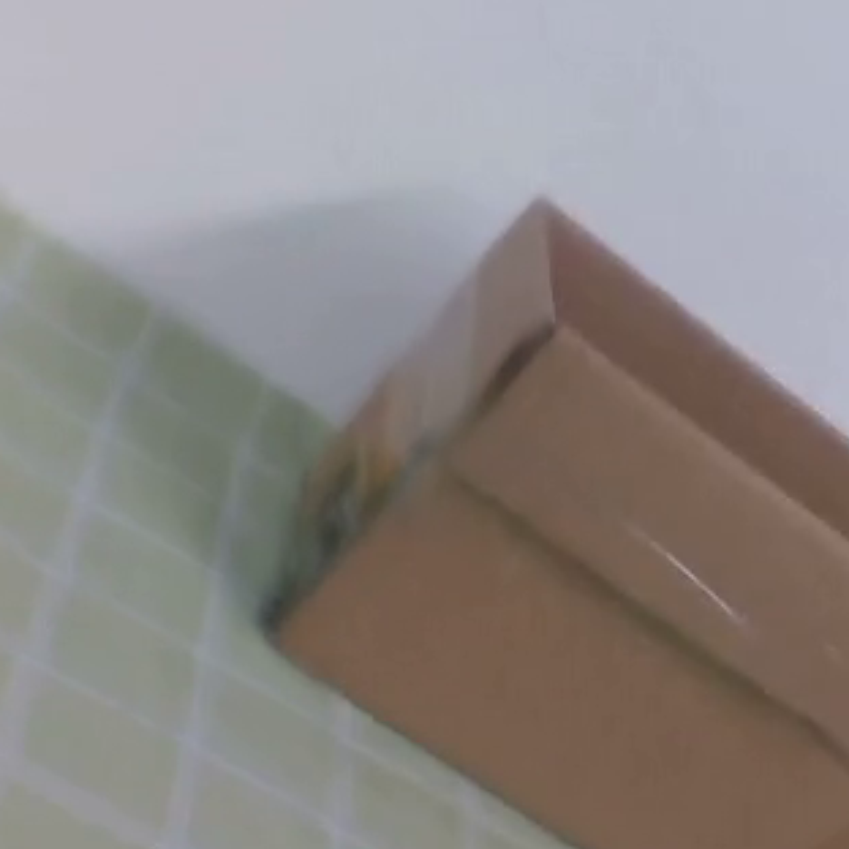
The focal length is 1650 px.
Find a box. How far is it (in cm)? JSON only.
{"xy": [597, 567], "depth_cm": 47.0}
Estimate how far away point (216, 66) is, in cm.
56.3
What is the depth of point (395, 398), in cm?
52.7
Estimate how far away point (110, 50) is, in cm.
56.0
